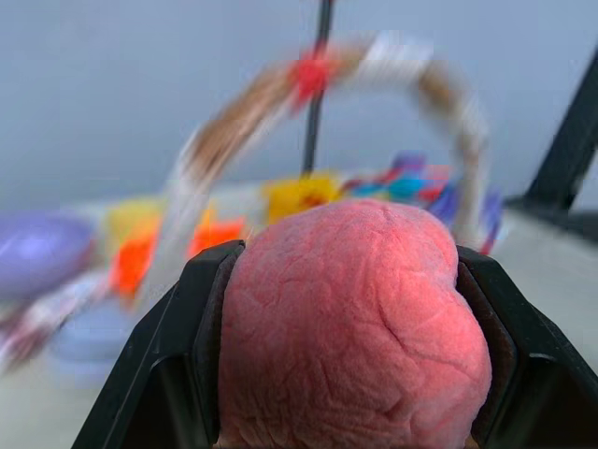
(1) Depth of point (85, 278) from the viewer?
Solution: 35.6 cm
(2) What's the camera's distance to point (163, 325)?
Solution: 6.5 cm
(3) Tell me the distance from the viewpoint to point (197, 281).
Solution: 7.5 cm
(4) Say the depth of point (259, 369).
Solution: 6.6 cm
(5) Estimate the camera's range to point (460, 332).
Solution: 6.1 cm
(6) Compare the depth of point (190, 202) and point (488, 364); which is closer to the camera?
Solution: Point (488, 364)
(7) How long would a straight line from point (488, 364) to point (163, 325) be?
Solution: 5.6 cm
